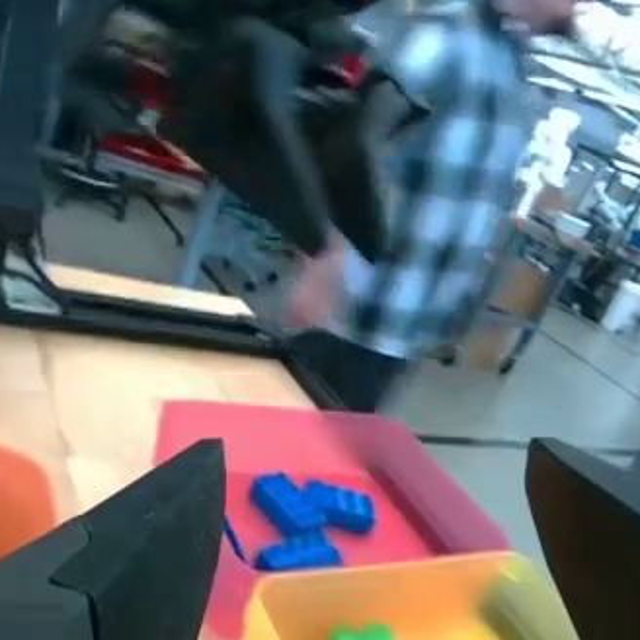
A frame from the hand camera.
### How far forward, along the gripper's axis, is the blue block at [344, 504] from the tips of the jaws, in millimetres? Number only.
365

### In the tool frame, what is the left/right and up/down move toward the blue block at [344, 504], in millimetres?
right by 14, down by 253

